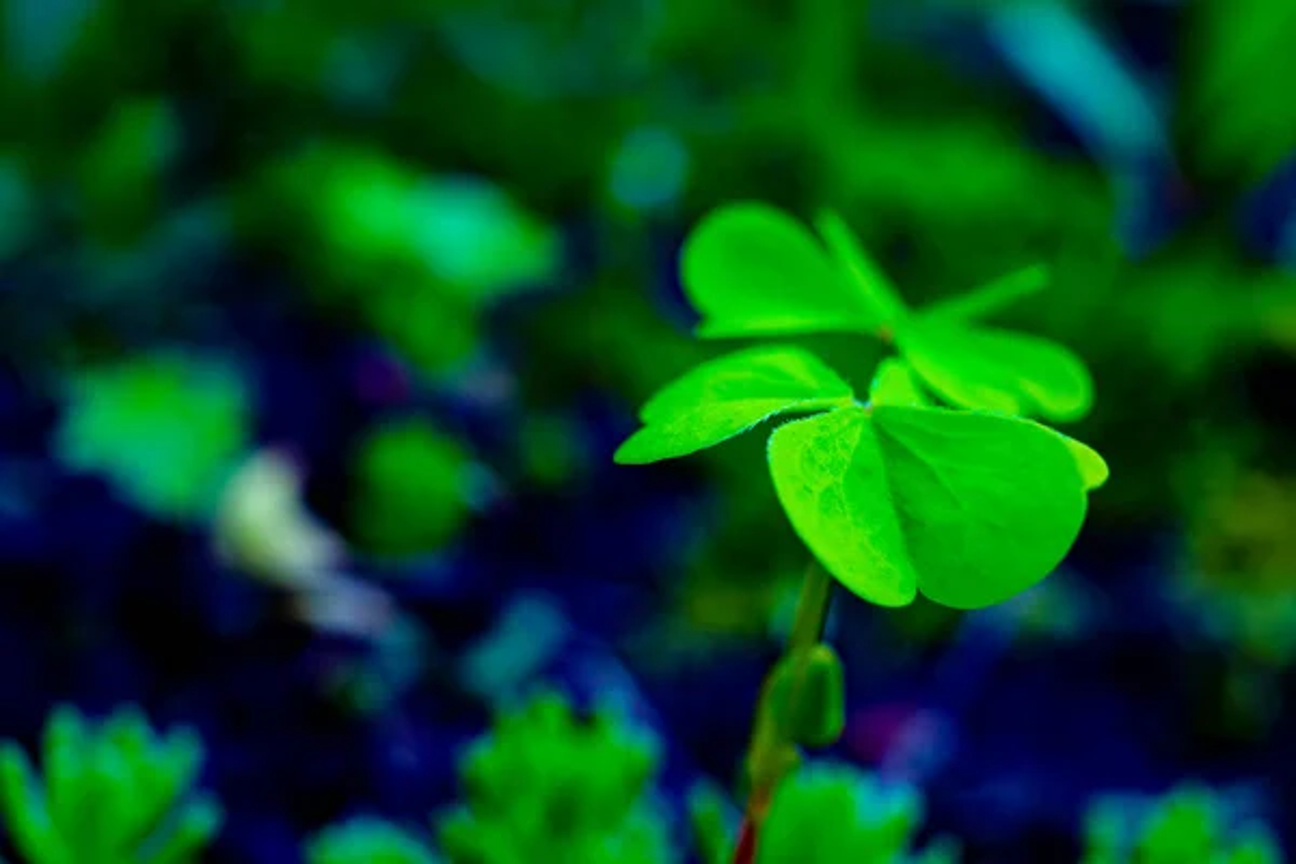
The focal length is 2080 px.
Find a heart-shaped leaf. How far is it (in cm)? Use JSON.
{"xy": [929, 502], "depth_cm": 9.5}
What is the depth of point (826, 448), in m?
0.094
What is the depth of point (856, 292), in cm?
11.7
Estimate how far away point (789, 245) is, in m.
0.118
